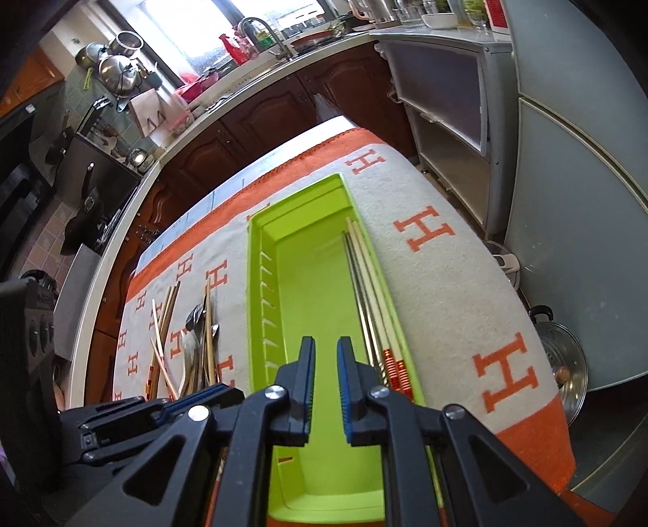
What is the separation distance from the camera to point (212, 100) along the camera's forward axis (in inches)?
42.63

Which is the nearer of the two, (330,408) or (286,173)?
(330,408)

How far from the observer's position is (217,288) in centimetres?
32.0

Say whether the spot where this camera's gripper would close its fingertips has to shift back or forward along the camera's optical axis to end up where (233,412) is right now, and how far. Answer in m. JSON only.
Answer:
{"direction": "back", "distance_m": 0.057}

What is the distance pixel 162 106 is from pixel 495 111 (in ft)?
5.106

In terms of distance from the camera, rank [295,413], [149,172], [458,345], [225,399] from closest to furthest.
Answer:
[295,413] → [225,399] → [458,345] → [149,172]

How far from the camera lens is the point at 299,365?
9.6 cm

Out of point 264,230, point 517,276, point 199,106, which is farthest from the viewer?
point 199,106

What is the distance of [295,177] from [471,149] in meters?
0.537

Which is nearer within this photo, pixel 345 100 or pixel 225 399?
pixel 225 399

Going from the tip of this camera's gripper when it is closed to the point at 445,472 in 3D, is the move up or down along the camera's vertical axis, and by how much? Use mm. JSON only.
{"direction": "down", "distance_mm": 20}

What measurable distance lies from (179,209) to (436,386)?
113.8 cm

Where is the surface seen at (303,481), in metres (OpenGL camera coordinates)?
(-0.017, -0.166, -0.154)

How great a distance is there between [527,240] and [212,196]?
82.4 centimetres

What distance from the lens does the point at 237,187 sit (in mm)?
461

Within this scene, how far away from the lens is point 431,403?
15.1 centimetres

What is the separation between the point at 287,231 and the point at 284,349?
0.144 metres

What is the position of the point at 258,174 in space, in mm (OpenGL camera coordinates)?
(-130, 207, -445)

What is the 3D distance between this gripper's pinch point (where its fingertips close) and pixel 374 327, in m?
0.076

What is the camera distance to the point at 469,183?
72.7 cm

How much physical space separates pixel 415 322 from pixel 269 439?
0.153 meters

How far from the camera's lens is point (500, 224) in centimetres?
66.1

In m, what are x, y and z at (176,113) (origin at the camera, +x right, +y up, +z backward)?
(-0.861, 0.963, -1.003)

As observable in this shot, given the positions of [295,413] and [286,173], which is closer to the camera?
[295,413]

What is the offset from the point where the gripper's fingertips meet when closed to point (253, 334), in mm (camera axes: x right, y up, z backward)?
(-60, -9, -68)

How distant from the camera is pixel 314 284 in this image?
0.247 m

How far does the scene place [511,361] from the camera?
0.446 feet
